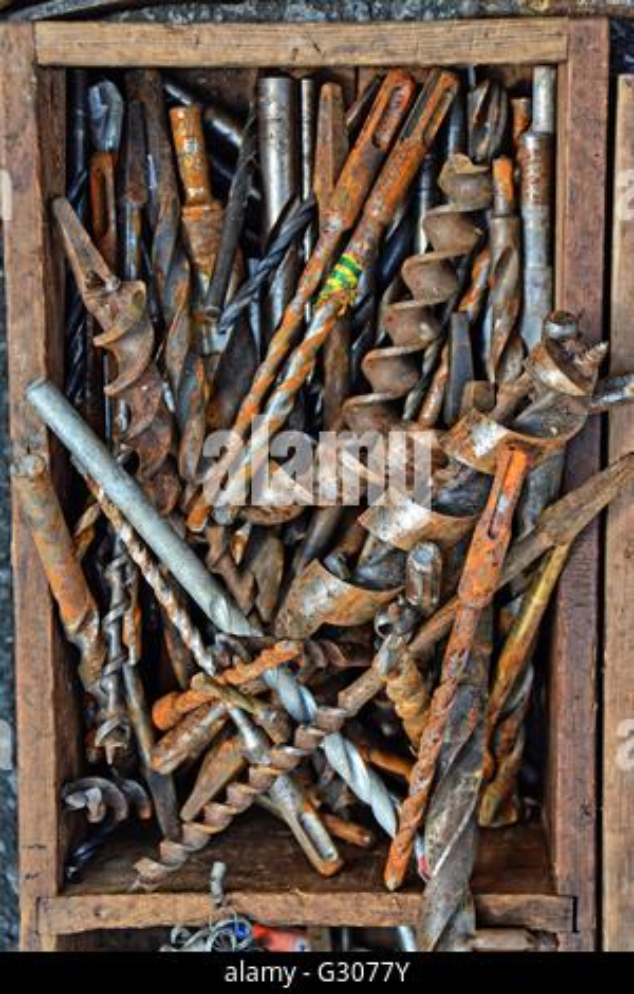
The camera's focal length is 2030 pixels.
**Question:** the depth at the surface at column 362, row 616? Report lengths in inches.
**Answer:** It's roughly 38.2 in from the lens.

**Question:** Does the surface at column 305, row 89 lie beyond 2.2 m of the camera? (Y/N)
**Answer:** N

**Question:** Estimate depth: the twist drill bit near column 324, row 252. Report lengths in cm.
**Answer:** Estimated at 96.7 cm.

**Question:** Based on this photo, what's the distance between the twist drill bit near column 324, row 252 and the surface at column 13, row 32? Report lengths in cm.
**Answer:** Close to 17.8 cm.

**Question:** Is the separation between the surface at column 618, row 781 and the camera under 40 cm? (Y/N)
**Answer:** N

